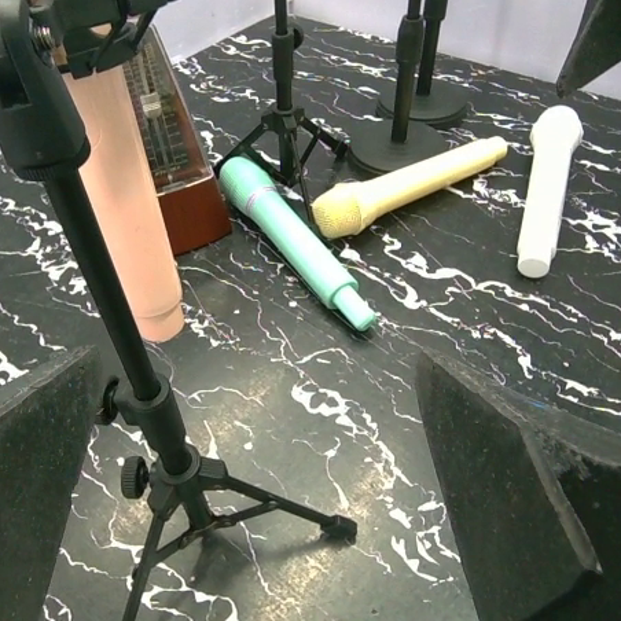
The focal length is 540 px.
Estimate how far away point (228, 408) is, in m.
0.402
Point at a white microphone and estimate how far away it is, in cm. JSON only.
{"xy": [557, 133], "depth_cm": 54.6}
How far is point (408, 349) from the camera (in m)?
0.426
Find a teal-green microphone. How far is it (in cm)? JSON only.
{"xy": [245, 184], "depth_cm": 52.4}
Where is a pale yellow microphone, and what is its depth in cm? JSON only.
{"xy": [349, 208], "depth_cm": 48.6}
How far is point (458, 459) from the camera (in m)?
0.120
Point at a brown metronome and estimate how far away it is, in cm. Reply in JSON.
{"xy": [190, 201], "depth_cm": 49.2}
